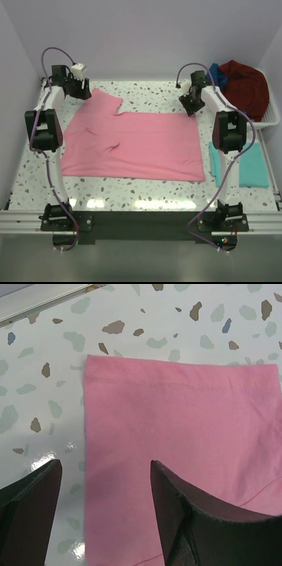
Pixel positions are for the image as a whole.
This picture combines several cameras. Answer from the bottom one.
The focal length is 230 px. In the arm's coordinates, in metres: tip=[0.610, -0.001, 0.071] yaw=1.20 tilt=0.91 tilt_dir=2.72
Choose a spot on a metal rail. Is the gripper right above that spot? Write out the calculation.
Metal rail: at (3, 310)
Spot straight below the gripper: (103, 458)
Gap right in the picture ≈ -0.089 m
Gap up in the picture ≈ 0.130 m
Picture right, in the arm's axes = (cos(yaw), sin(yaw)) = (cos(1.20), sin(1.20)) = (0.362, 0.932)
Picture up, in the arm's axes = (-sin(yaw), cos(yaw)) = (-0.932, 0.362)
Move = gap right × picture right + gap up × picture up = -0.089 × (0.362, 0.932) + 0.130 × (-0.932, 0.362) = (-0.153, -0.036) m
Goal = tip + move = (0.610, -0.001) + (-0.153, -0.036) = (0.457, -0.037) m
Length of the move = √((-0.153)² + (-0.036)²) = 0.157 m
Lined up (within 0.02 m)? 0.157 ≥ 0.02, so no
